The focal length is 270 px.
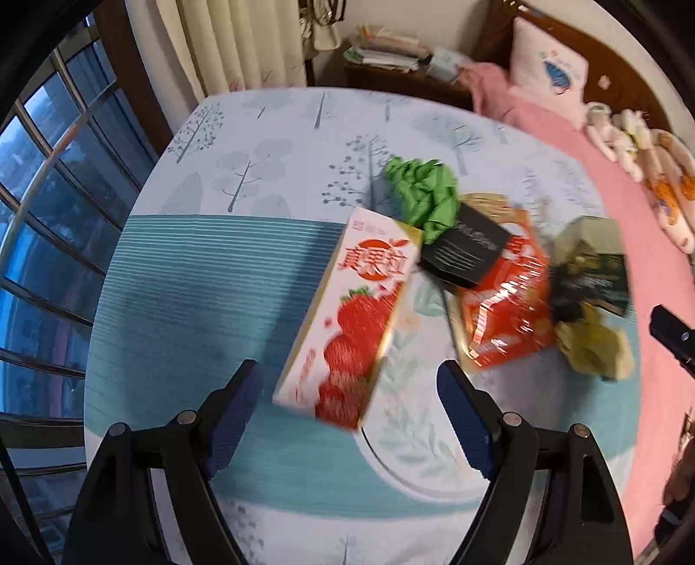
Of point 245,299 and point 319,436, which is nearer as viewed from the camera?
point 319,436

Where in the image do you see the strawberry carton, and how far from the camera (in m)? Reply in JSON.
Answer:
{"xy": [348, 330], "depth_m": 0.144}

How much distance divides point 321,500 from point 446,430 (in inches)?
3.96

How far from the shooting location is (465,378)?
94 mm

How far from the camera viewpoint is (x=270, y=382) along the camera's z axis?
170mm

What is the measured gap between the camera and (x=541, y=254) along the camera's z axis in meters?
0.19

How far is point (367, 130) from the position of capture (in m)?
0.26

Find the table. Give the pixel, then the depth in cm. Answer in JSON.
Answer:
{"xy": [196, 278], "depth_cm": 19.2}

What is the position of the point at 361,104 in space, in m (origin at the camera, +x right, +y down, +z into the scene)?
(0.019, -0.237, 0.276)

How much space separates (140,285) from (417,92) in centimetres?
92.8

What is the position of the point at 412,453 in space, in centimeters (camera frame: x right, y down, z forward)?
(4.6, 11.0, 15.8)

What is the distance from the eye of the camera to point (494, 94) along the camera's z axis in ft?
1.94

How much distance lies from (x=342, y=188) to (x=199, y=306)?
0.508 feet

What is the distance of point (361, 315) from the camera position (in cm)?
14.8

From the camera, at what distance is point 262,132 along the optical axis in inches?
9.85

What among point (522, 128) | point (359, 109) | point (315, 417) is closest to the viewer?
point (315, 417)

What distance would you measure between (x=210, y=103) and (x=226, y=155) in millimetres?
152

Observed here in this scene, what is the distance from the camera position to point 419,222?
0.18 meters
